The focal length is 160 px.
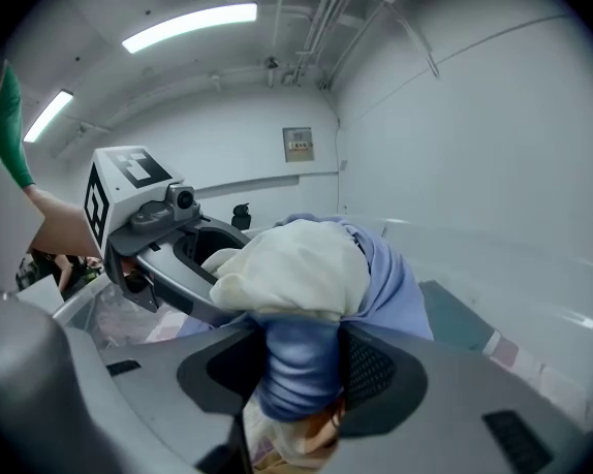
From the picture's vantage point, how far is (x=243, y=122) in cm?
200.7

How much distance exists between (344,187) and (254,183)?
4.633 feet

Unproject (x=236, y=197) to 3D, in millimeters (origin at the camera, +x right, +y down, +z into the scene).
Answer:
(-939, -612, 2326)

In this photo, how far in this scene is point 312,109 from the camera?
2106 millimetres

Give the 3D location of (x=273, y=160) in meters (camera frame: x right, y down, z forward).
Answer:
(-0.354, -1.151, 2.224)

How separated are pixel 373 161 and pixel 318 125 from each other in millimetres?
1169

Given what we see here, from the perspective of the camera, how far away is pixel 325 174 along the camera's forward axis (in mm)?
2404

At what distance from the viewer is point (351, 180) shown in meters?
2.154

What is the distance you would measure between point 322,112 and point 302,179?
1183mm

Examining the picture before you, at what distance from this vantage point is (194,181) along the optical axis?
6.857 feet

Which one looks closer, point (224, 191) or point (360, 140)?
point (360, 140)

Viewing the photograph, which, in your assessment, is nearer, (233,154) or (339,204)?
(233,154)

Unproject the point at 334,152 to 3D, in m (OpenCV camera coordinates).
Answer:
(0.596, -1.374, 2.320)

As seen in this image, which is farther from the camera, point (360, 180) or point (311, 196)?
point (311, 196)

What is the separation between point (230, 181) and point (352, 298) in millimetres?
2499

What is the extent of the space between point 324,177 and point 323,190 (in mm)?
218

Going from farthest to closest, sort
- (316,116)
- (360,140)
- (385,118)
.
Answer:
1. (316,116)
2. (360,140)
3. (385,118)

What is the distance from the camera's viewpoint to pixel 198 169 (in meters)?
2.063

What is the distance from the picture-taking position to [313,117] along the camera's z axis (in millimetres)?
2138

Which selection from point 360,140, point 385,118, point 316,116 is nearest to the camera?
point 385,118

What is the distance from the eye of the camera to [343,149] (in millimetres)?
2185

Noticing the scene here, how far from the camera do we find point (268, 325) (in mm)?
74

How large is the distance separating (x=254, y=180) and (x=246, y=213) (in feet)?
2.206
